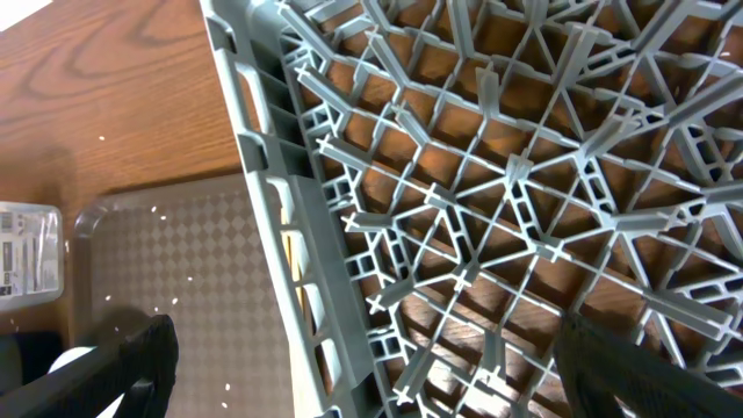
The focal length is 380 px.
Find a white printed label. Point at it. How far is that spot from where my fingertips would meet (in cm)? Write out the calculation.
Where the fingertips would meet: pixel (367, 345), depth ~ 9.5 cm
White printed label: pixel (23, 250), depth ~ 40.7 cm
Forward = object depth - fingertip depth = 40.7 - 9.5 = 31.2 cm
Right of the fingertips ~ -37.5 cm
Down from the fingertips ~ 1.2 cm
Total distance = sqrt(forward**2 + right**2 + down**2) = sqrt(31.2**2 + (-37.5)**2 + 1.2**2) = 48.8 cm
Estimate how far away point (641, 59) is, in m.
0.251
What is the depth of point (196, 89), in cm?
39.8
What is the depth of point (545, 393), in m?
0.262
